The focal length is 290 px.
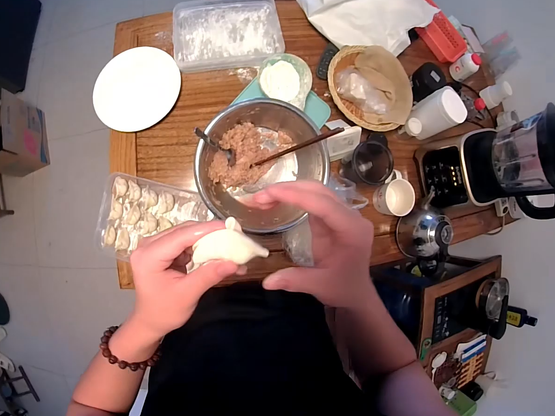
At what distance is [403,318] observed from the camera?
1167mm

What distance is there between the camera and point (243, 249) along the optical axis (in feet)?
0.691

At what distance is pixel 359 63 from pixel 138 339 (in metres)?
0.788

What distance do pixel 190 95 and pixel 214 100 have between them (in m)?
0.064

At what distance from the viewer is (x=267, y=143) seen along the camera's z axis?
0.677 m

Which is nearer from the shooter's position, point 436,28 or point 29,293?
point 436,28

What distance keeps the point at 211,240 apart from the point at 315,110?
1.881ft

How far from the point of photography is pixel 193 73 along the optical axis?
2.140ft

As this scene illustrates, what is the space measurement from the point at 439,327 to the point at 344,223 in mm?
983

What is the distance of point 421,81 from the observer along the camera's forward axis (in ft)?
2.129

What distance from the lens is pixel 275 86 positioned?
68.6 cm

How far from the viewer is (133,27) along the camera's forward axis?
0.640m

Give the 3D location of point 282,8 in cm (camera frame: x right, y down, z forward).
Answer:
(4.2, -60.0, 72.2)

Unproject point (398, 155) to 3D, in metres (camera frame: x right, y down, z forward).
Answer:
(0.348, -0.137, 0.750)

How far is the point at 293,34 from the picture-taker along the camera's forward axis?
69.1 centimetres

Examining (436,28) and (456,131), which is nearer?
(456,131)

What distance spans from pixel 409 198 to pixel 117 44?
90.2 centimetres

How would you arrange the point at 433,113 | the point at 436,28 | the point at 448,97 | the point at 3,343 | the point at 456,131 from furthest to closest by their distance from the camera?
the point at 3,343 > the point at 436,28 > the point at 456,131 > the point at 433,113 > the point at 448,97

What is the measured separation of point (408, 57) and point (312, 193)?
0.817 meters

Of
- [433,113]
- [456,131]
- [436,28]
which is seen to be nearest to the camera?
[433,113]

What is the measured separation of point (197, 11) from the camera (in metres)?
0.628

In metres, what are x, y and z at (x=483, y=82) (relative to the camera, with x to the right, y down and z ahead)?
(0.809, -0.425, 0.799)

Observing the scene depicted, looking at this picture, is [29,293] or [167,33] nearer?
[167,33]
